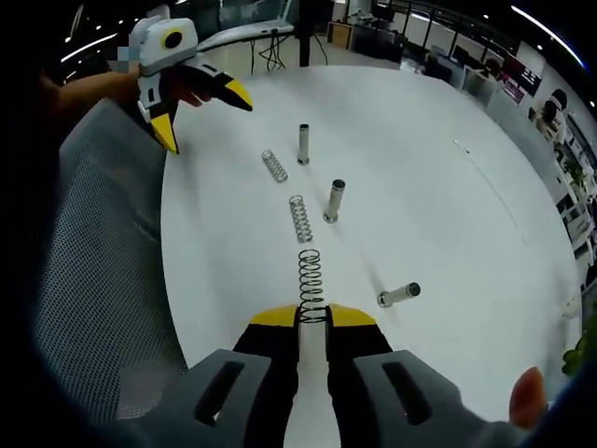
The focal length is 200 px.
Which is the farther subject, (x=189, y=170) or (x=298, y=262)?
(x=189, y=170)

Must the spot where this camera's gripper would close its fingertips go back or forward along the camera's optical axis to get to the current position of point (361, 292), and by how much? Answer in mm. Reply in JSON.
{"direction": "forward", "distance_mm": 54}

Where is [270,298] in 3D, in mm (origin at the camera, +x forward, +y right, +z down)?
(175, -33, 72)

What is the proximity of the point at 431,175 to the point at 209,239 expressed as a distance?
33.0 cm

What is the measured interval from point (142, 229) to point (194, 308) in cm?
15.7

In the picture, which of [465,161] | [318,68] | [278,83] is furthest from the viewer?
[318,68]

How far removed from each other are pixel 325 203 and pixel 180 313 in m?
0.203

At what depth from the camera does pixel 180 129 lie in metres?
0.313

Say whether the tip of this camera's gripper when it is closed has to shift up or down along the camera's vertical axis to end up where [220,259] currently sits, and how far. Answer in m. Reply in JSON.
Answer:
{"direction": "up", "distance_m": 0.022}

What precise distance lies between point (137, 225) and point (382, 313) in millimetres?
330

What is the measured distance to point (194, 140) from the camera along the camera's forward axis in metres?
0.290

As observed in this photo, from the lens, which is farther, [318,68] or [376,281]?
[318,68]

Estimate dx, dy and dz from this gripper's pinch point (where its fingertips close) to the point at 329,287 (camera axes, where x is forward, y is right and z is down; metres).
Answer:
(0.057, 0.019, 0.001)

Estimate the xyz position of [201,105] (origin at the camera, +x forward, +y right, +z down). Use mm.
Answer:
(359, -242, -271)

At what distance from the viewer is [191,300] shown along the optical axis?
6.59 inches

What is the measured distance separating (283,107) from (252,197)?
22.2 centimetres

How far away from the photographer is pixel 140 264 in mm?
186

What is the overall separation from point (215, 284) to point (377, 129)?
1.147 ft

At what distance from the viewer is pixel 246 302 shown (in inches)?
6.74

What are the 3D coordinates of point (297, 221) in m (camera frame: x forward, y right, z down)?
(0.215, -0.009, 0.000)

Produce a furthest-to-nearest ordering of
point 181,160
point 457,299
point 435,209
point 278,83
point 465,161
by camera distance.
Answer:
point 278,83
point 465,161
point 181,160
point 435,209
point 457,299

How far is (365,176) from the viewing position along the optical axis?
0.254 m

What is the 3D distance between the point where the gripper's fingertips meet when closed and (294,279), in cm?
6.1

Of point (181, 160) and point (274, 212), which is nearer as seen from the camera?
point (274, 212)

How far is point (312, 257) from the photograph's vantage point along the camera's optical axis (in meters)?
0.196

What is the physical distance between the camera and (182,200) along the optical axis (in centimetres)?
22.7

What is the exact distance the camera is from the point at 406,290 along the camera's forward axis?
0.131 meters
